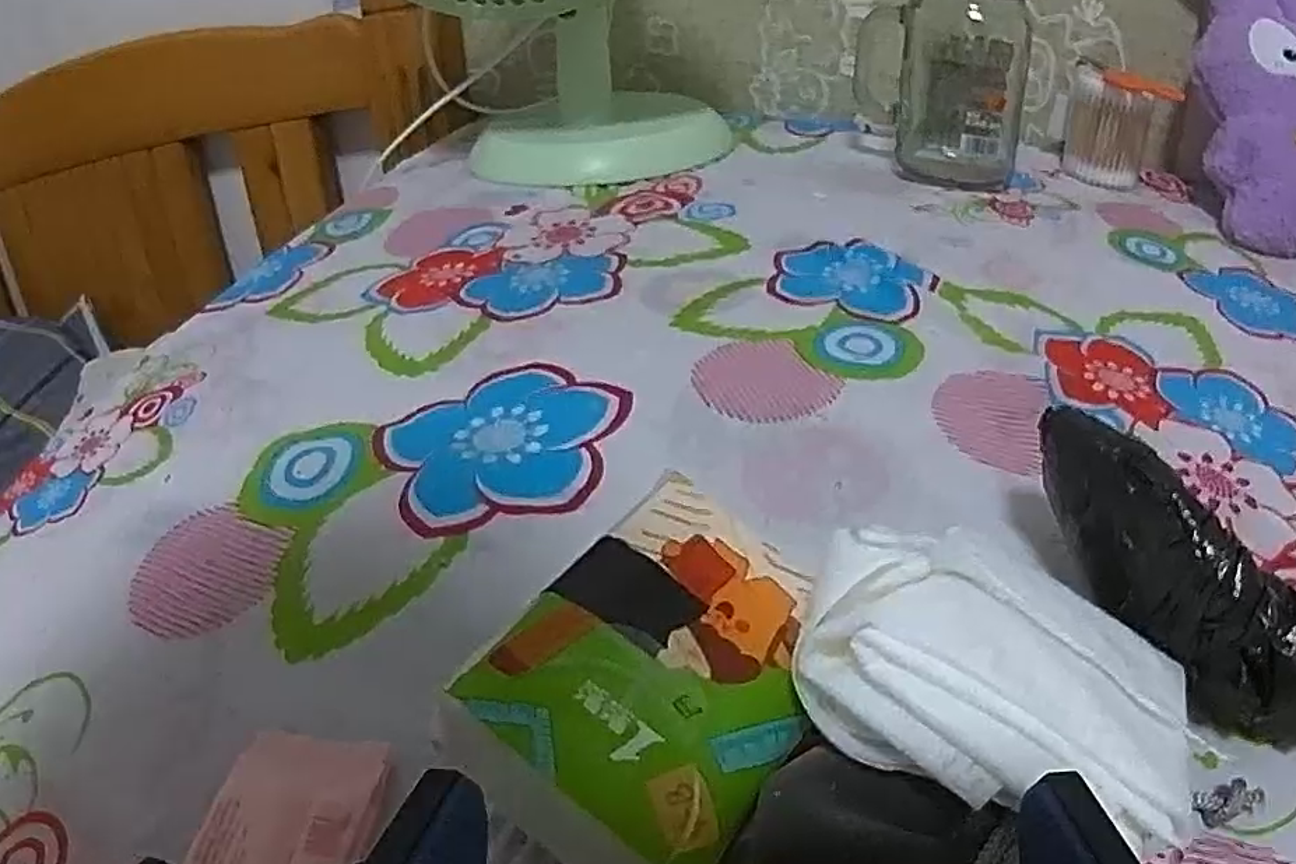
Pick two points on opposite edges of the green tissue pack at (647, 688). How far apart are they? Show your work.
Actual span ≈ 5.2 cm
Edges: (541, 593), (762, 791)
Apparent span = √((762 − 541)² + (791 − 593)²) = 297 px
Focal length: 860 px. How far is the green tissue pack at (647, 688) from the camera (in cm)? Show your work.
Depth = focal length × actual span / apparent span = 860 × 5.2 / 297 = 15.1 cm
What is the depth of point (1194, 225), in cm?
46.1
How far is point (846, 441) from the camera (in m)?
0.275
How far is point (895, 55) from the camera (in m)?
0.536
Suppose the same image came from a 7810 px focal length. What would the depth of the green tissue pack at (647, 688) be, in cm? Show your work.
Depth = focal length × actual span / apparent span = 7810 × 5.2 / 297 = 136.7 cm
